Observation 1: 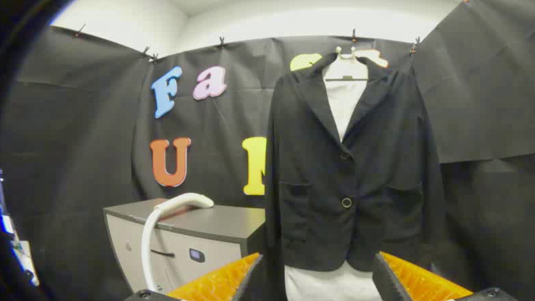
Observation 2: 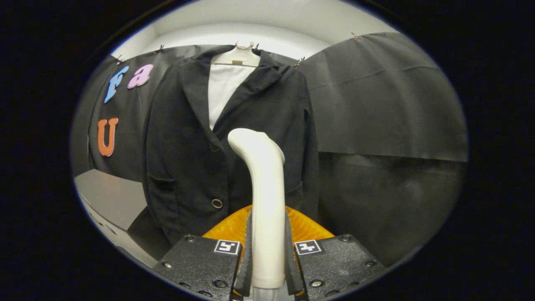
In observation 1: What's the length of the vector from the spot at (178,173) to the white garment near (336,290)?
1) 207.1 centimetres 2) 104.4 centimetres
2

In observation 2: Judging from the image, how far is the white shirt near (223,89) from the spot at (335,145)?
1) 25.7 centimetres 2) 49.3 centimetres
2

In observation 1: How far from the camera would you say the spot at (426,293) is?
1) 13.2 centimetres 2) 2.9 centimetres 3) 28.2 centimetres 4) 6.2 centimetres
4

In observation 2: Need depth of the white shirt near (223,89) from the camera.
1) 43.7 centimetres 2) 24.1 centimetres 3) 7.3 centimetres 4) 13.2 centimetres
2

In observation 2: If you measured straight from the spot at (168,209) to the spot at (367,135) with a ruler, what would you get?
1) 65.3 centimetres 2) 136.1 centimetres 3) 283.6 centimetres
1

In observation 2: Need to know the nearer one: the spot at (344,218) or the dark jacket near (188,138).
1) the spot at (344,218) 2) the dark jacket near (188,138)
2

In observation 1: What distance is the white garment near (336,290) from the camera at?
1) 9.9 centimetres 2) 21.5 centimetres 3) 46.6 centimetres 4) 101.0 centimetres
3

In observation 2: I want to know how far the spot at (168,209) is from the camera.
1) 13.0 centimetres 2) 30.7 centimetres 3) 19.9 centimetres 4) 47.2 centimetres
3

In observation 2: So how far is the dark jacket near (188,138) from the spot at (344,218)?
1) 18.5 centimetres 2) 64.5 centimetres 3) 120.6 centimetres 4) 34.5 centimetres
2

